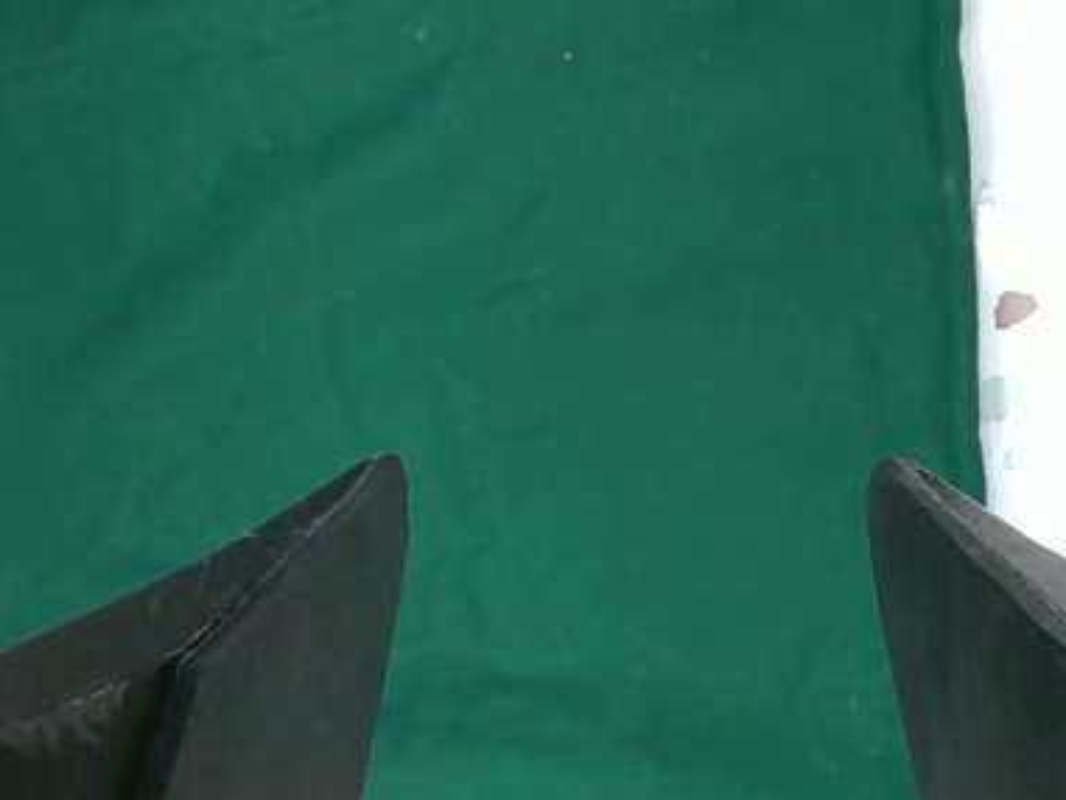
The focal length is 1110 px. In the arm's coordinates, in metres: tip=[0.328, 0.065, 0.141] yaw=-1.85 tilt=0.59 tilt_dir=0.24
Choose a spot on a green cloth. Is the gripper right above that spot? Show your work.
Green cloth: at (451, 90)
Going straight down, the gripper lands at: (816, 241)
Error right in the image ≈ -0.094 m
Error up in the image ≈ 0.032 m
Image right, in the arm's axes = (cos(yaw), sin(yaw)) = (cos(-1.85), sin(-1.85)) = (-0.276, -0.961)
Image up, in the arm's axes = (-sin(yaw), cos(yaw)) = (0.961, -0.276)
Move = error right × image right + error up × image up = -0.094 × (-0.276, -0.961) + 0.032 × (0.961, -0.276) = (0.057, 0.082) m
Target = tip + move = (0.328, 0.065) + (0.057, 0.082) = (0.385, 0.147) m
Distance to move = √(0.057² + 0.082²) = 0.100 m
Lined up (within 0.02 m)? 0.100 ≥ 0.02, so no
